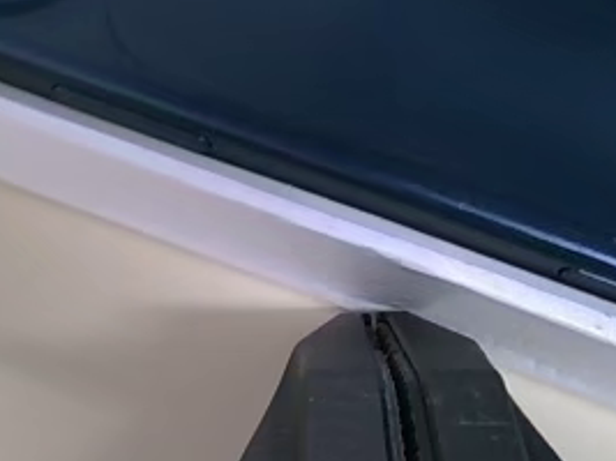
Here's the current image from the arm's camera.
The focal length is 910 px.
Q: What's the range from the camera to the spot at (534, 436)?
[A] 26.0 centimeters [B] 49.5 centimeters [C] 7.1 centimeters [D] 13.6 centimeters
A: [C]
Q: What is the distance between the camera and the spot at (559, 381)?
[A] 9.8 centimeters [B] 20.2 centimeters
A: [A]
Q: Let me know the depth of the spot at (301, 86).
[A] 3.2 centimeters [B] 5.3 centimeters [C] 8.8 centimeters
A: [C]
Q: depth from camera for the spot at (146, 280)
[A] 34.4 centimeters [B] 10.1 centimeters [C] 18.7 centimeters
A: [B]
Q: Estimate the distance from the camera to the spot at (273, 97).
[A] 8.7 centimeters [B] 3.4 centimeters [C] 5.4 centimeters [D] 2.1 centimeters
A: [A]
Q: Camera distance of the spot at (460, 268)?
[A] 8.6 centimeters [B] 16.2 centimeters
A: [A]
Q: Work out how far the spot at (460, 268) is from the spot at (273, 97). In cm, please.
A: 2.4 centimeters
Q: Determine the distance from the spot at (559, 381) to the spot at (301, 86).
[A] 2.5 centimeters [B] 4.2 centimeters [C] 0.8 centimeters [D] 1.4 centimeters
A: [B]
